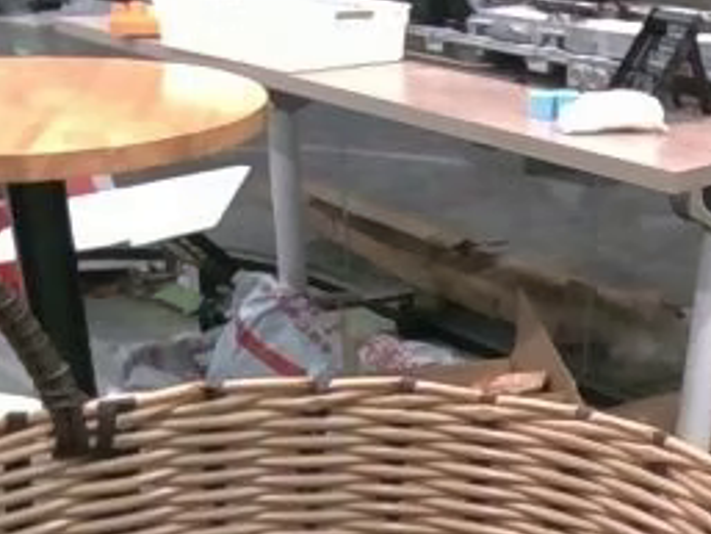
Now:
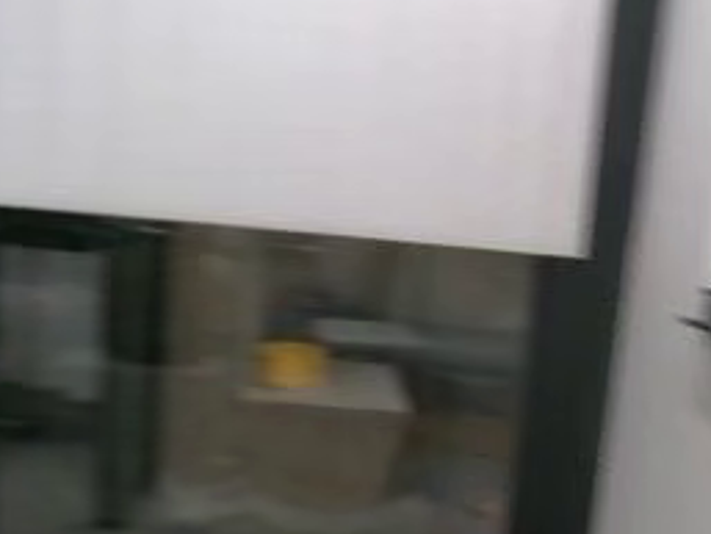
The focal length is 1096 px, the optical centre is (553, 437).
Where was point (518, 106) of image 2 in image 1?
out of view
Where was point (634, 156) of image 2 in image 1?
out of view
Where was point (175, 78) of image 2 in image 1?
out of view
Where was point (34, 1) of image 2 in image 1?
out of view
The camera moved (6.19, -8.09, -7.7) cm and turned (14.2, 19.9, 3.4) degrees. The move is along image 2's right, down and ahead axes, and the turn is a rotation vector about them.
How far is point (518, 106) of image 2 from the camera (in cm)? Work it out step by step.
In image 1: out of view, so can't triangulate
Estimated depth ~ 180.5 cm
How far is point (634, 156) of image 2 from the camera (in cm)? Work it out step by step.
In image 1: out of view, so can't triangulate
Estimated depth ~ 177.1 cm
